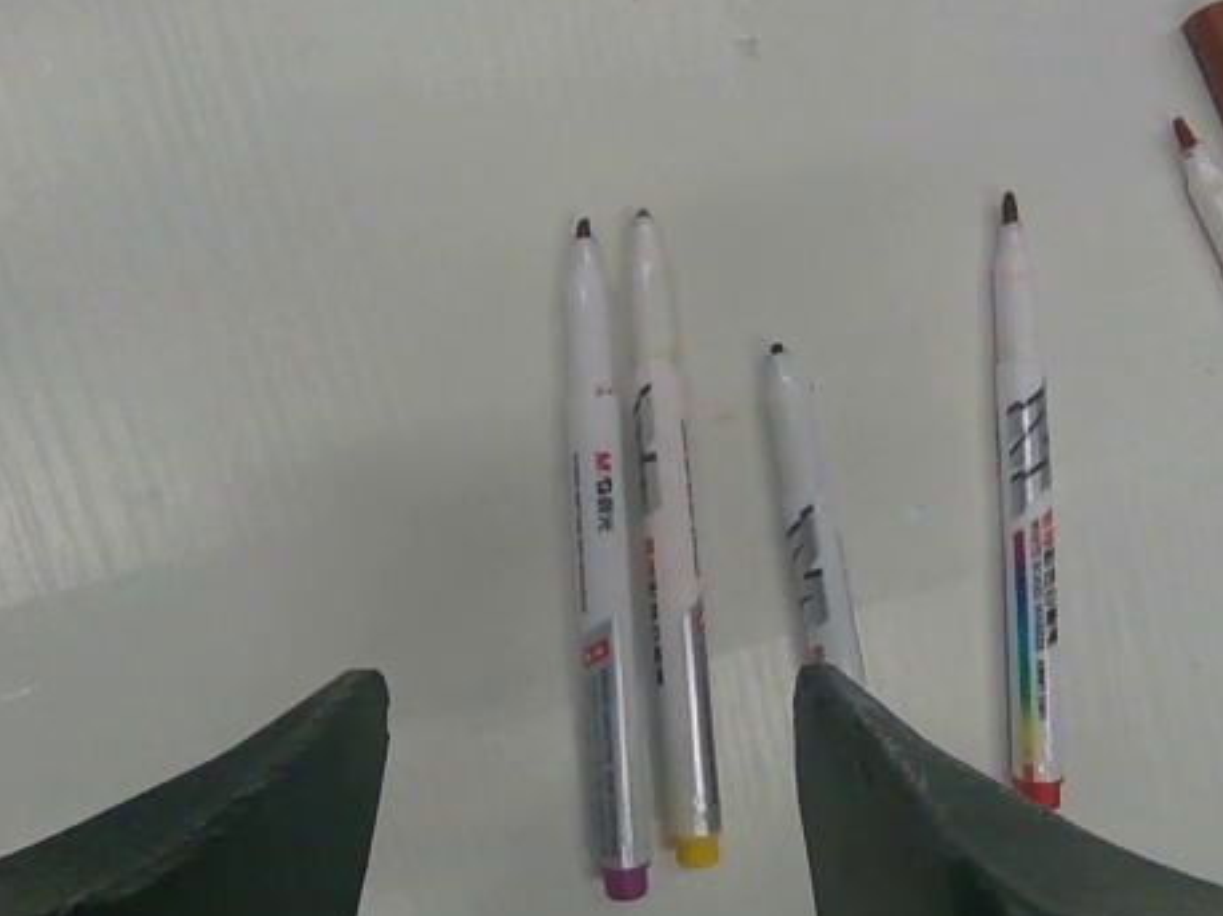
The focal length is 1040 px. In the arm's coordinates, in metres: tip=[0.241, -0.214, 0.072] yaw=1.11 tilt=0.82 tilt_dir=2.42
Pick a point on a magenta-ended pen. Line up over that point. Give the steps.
Magenta-ended pen: pixel (599, 586)
Where the gripper would land: (526, 628)
Error right in the picture ≈ 0.013 m
Error up in the picture ≈ 0.008 m
Picture right, in the arm's axes = (cos(yaw), sin(yaw)) = (cos(1.11), sin(1.11)) = (0.445, 0.896)
Picture up, in the arm's axes = (-sin(yaw), cos(yaw)) = (-0.896, 0.445)
Move = error right × picture right + error up × picture up = 0.013 × (0.445, 0.896) + 0.008 × (-0.896, 0.445) = (-0.001, 0.015) m
Goal = tip + move = (0.241, -0.214) + (-0.001, 0.015) = (0.240, -0.199) m
Distance to move = √((-0.001)² + 0.015²) = 0.015 m
Lined up to begin with (within 0.02 m)? 0.015 < 0.02, so yes
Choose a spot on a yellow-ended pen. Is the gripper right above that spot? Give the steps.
Yellow-ended pen: pixel (668, 559)
Where the gripper would land: (526, 628)
Error right in the picture ≈ 0.026 m
Error up in the picture ≈ 0.013 m
Picture right, in the arm's axes = (cos(yaw), sin(yaw)) = (cos(1.11), sin(1.11)) = (0.445, 0.896)
Picture up, in the arm's axes = (-sin(yaw), cos(yaw)) = (-0.896, 0.445)
Move = error right × picture right + error up × picture up = 0.026 × (0.445, 0.896) + 0.013 × (-0.896, 0.445) = (0.000, 0.029) m
Goal = tip + move = (0.241, -0.214) + (0.000, 0.029) = (0.241, -0.185) m
Distance to move = √(0.000² + 0.029²) = 0.029 m
Lined up (within 0.02 m)? 0.029 ≥ 0.02, so no
